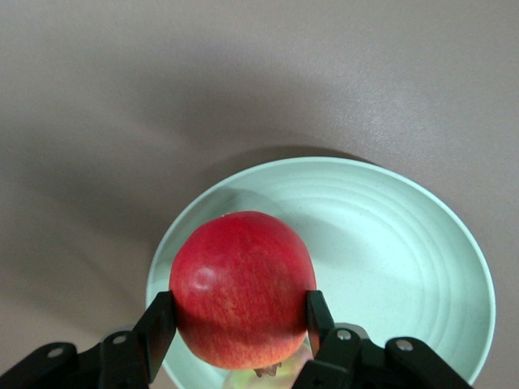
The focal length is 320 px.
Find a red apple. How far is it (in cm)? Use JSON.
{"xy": [242, 288], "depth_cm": 13.0}
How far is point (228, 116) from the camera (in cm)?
19.8
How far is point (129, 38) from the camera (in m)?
0.193
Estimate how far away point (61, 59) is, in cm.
20.0
